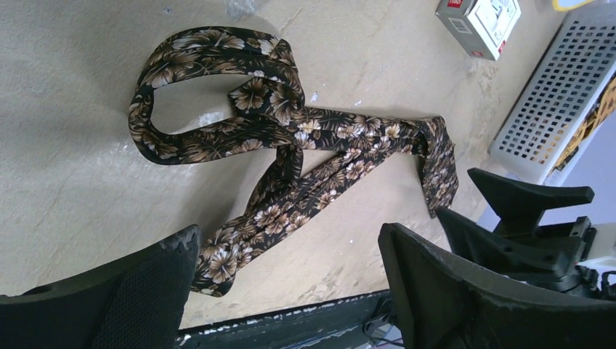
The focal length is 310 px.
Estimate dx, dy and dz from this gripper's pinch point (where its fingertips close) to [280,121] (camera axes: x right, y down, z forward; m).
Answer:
(-0.015, -0.065, 0.071)

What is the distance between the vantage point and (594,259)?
280 mm

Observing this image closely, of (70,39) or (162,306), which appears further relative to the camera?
(70,39)

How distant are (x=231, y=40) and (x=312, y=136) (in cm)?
11.1

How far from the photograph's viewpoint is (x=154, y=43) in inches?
6.22

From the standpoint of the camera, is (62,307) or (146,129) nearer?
(62,307)

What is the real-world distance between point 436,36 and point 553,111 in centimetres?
33.1

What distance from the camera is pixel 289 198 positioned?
27.4cm

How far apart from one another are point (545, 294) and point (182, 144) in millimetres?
158

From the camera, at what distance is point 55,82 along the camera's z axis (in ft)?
0.460

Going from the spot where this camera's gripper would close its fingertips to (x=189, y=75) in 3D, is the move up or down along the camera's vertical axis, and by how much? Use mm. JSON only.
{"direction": "up", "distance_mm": 70}

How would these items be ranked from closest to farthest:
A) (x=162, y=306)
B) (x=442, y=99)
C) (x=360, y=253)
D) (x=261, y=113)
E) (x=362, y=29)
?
(x=162, y=306)
(x=261, y=113)
(x=362, y=29)
(x=442, y=99)
(x=360, y=253)

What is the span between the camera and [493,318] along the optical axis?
0.067 metres

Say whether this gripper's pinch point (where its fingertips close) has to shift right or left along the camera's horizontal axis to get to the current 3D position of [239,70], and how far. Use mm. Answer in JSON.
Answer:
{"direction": "left", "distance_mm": 27}

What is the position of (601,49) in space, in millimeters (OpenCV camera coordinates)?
(442, -195, 474)

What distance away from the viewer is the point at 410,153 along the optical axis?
36.4 cm

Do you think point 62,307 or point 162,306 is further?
point 162,306

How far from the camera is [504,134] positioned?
55.4 cm

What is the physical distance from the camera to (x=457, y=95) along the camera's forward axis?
399 millimetres

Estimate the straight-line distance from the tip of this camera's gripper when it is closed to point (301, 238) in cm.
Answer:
17.6

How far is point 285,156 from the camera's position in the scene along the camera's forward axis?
7.88 inches

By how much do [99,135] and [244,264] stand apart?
160mm

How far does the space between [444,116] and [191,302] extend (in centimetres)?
35.8

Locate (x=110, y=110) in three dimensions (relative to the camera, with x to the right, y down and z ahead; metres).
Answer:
(-0.104, -0.035, 0.159)

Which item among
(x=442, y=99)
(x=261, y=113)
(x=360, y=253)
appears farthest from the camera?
(x=360, y=253)

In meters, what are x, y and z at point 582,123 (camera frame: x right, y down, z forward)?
(0.426, -0.084, 0.486)

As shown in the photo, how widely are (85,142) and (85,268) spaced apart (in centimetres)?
8.2
